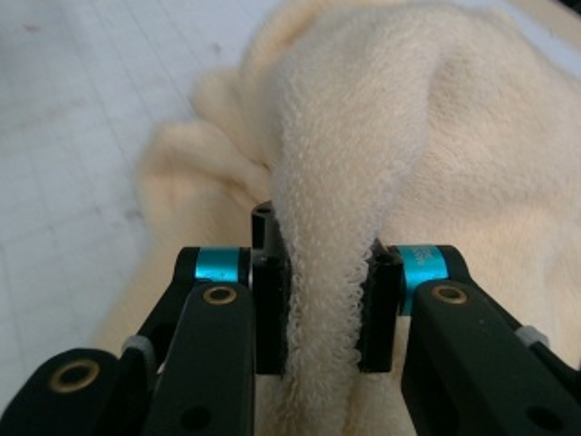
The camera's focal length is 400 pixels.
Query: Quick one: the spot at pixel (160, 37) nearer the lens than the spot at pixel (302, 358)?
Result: no
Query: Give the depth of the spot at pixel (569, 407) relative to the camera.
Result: around 50 mm
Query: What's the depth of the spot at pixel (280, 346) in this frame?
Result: around 86 mm
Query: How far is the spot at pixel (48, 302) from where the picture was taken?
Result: around 171 mm
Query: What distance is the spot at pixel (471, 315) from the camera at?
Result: around 67 mm
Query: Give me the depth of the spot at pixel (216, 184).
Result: around 199 mm
